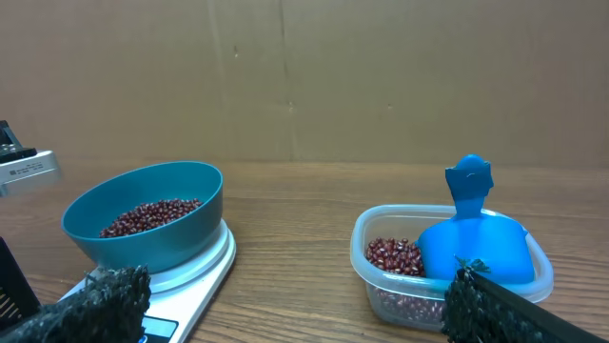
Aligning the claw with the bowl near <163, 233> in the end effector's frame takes 129 millimeters to the left and 101 millimeters down.
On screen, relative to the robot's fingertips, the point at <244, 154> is higher.
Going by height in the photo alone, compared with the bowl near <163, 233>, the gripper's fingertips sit lower.
